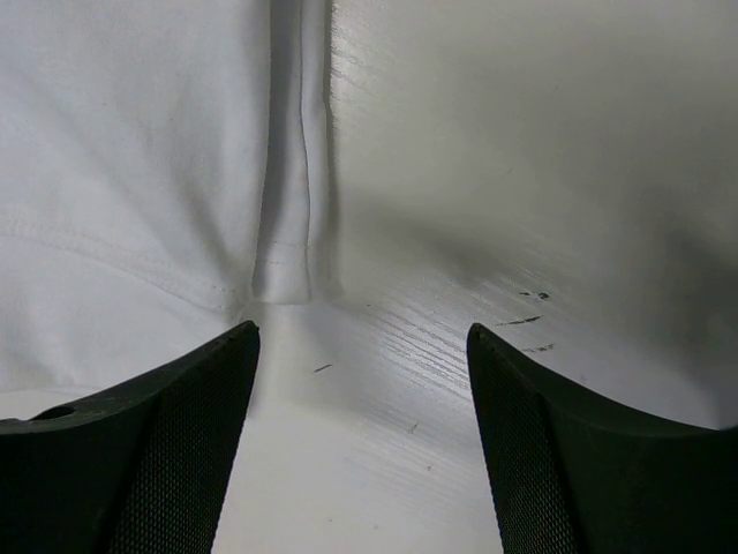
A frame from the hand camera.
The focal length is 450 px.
- How far are the pincers' tips from the fabric seen at [165, 161]? Report lengths in inches.
- 3.4 inches
